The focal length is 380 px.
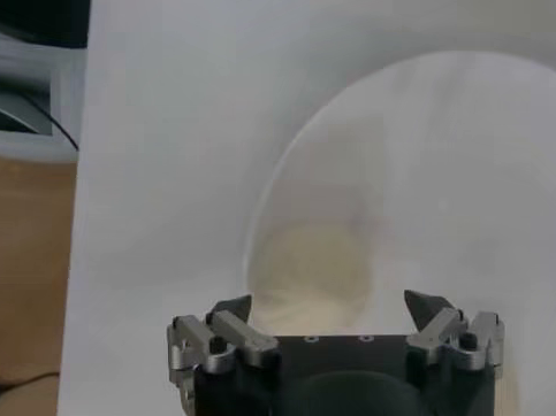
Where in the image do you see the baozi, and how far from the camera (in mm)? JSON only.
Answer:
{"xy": [315, 266], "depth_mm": 259}

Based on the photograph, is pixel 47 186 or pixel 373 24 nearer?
pixel 373 24

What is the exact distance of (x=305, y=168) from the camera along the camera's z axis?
0.820 ft

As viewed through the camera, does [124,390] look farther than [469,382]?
Yes

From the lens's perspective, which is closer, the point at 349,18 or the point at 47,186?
the point at 349,18

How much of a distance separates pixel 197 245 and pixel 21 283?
0.94 meters

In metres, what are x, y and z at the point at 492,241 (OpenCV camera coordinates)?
(0.163, 0.026, 0.274)

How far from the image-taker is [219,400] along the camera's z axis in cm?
13.4

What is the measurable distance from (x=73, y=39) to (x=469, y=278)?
803 millimetres

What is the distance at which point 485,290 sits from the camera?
277 millimetres

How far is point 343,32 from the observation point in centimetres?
26.7

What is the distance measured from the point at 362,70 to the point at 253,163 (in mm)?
102

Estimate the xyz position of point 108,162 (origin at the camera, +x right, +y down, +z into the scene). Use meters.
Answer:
(-0.115, -0.031, 0.270)

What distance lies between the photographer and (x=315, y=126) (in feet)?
0.80

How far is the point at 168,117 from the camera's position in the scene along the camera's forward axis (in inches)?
10.59

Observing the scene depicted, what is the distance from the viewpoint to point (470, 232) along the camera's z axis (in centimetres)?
27.4

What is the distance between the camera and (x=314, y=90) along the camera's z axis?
269 mm

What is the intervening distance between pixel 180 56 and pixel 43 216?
0.89 metres
